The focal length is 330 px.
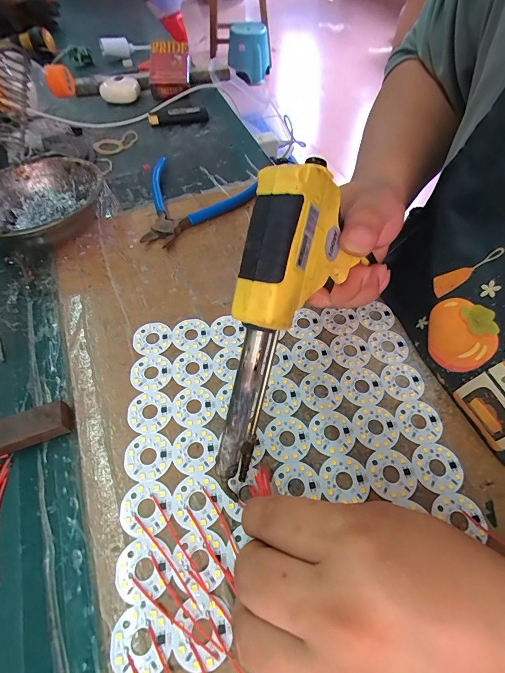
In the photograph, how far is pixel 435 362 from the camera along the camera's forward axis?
23.7cm

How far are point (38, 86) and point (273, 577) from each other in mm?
559

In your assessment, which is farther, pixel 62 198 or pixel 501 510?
pixel 62 198

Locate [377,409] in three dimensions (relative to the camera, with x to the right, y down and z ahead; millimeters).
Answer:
(88, 52, 234)

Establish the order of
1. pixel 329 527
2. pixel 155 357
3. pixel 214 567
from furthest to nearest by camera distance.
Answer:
1. pixel 155 357
2. pixel 214 567
3. pixel 329 527

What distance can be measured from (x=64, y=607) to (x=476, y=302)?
0.30m

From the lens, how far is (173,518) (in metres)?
0.20

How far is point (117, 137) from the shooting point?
44.7 cm

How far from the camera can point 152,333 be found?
27.0cm

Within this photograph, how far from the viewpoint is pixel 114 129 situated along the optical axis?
0.46m

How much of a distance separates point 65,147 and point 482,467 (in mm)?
533

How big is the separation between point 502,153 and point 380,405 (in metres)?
0.17

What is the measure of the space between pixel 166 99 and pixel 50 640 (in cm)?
60.1

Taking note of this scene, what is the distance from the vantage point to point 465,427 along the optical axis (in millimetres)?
227

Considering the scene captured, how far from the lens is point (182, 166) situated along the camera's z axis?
417 millimetres

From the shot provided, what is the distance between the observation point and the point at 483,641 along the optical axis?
10.6 cm

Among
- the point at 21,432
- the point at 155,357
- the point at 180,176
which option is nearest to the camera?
the point at 21,432

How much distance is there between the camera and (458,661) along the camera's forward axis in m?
0.10

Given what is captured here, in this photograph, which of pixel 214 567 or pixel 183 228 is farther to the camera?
pixel 183 228

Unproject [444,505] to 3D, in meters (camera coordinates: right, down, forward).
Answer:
(0.116, 0.103, 0.201)

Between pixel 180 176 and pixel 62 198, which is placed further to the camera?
pixel 180 176

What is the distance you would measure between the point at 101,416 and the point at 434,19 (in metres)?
0.41

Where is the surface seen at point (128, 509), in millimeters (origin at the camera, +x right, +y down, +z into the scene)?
(-75, 105, 199)
